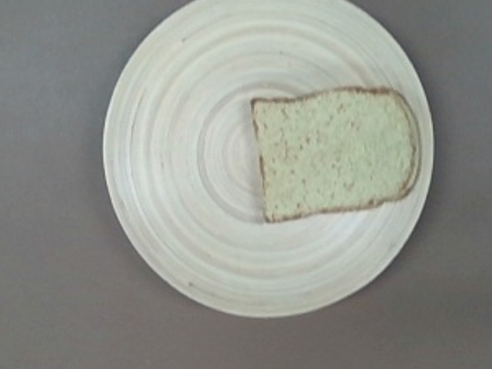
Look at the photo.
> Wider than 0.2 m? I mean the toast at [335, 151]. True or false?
false
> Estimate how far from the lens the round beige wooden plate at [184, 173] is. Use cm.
62.3 cm
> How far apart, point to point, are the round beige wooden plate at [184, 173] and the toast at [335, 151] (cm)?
14.7 cm
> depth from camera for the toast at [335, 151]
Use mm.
578 mm
